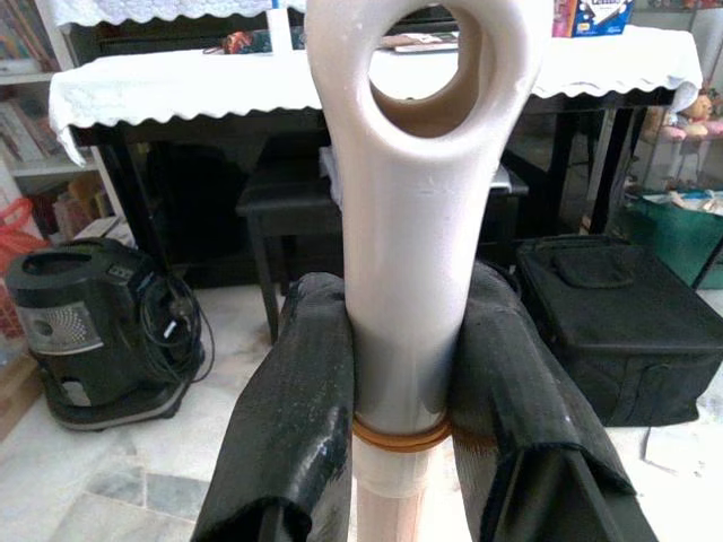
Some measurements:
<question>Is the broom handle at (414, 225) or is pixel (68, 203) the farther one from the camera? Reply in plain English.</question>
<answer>Pixel (68, 203), it's more distant.</answer>
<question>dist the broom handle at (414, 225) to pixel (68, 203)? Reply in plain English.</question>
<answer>It's about 169.6 centimeters.</answer>
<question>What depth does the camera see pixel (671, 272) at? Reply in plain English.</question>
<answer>Looks like 106.3 centimeters.</answer>
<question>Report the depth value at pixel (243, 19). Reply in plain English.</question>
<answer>It's roughly 111.3 centimeters from the lens.</answer>
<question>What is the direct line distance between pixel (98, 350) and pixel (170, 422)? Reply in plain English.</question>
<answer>22.2 centimeters</answer>
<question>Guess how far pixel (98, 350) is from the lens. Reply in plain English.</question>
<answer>Approximately 92.3 centimeters.</answer>
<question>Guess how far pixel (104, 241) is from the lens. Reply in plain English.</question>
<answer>99.9 centimeters or so.</answer>
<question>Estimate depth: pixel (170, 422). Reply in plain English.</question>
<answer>Roughly 100.8 centimeters from the viewpoint.</answer>
